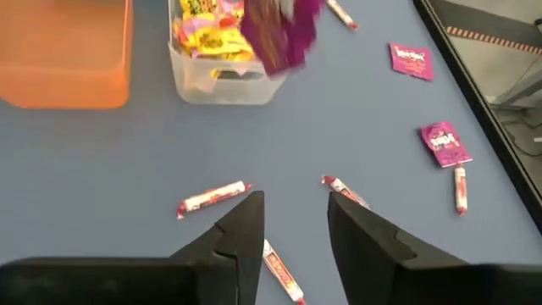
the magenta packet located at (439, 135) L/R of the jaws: right
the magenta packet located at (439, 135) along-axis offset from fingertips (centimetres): 31
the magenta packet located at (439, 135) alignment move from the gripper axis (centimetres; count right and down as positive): [25, 7]
